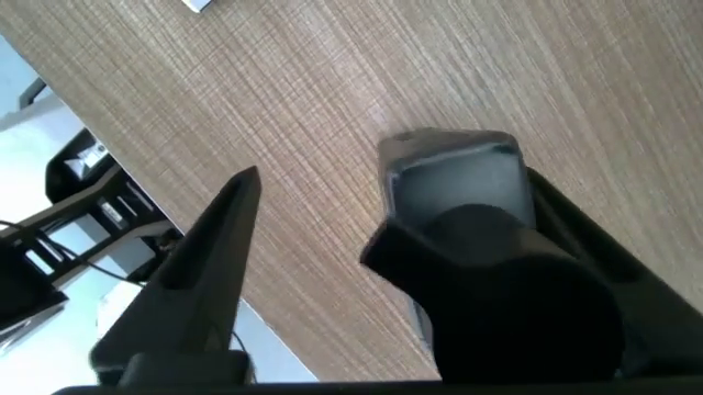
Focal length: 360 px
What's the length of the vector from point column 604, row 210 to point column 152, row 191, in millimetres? 242 mm
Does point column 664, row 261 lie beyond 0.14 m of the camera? yes
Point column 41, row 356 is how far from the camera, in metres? 1.054 m
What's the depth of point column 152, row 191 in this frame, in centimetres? 19.2 cm
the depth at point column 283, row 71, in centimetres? 17.9 cm
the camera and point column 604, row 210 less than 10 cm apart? no
